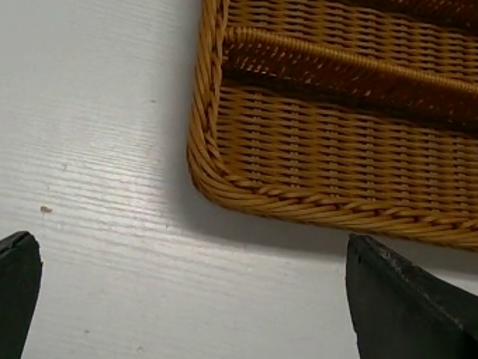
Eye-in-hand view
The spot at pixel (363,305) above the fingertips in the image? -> No.
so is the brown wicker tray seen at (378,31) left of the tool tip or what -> No.
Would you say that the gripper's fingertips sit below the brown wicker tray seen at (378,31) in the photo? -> Yes.
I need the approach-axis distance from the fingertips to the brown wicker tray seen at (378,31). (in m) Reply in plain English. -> The forward offset of the brown wicker tray seen at (378,31) from the gripper's fingertips along the gripper's pointing direction is 0.277 metres.
